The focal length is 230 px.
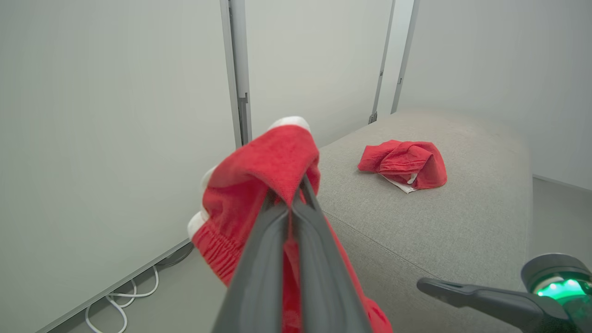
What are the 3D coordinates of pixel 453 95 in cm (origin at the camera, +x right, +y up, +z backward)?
(79.4, 31.4, -111.1)

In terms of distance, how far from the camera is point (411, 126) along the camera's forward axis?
86.8 cm

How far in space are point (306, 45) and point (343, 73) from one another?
31.4 centimetres

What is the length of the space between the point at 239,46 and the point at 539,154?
1.318 m

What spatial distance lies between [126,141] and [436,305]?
685 millimetres

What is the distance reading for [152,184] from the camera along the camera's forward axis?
590 mm

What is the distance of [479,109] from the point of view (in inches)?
41.55

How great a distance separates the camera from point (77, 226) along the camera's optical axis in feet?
1.592

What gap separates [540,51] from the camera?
840 mm

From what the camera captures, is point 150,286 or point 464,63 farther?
point 464,63

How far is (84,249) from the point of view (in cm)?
50.9

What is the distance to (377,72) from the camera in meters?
1.358

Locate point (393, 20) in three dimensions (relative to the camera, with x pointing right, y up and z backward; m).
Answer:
(0.523, 0.741, -1.185)

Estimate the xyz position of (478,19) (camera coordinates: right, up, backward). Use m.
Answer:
(0.798, 0.609, -0.942)

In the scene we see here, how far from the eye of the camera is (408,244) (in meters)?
0.385

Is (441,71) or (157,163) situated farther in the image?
(441,71)

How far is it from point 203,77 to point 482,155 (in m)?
0.822

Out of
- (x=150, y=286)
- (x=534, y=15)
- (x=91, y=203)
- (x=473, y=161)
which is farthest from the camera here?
(x=534, y=15)

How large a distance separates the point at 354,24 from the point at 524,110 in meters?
0.836

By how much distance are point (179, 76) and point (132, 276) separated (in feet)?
1.882

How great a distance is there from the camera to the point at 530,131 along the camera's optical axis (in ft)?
3.108

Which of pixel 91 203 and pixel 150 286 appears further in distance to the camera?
pixel 150 286

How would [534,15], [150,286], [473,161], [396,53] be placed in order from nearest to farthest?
1. [473,161]
2. [150,286]
3. [534,15]
4. [396,53]
